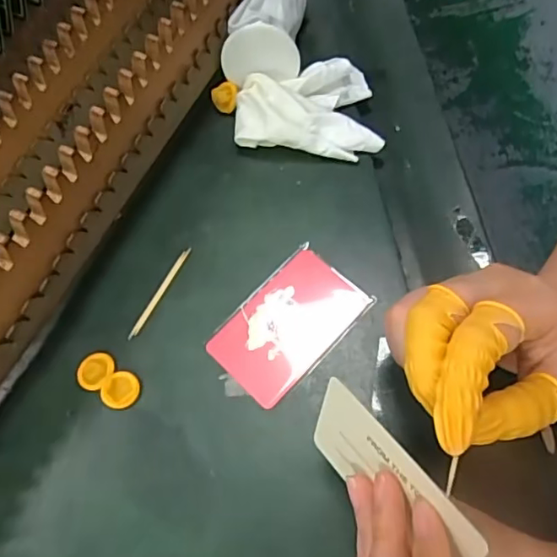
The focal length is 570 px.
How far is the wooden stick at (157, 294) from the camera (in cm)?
34.3
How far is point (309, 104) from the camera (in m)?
0.365
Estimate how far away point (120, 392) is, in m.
0.316
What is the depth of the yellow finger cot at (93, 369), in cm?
32.4
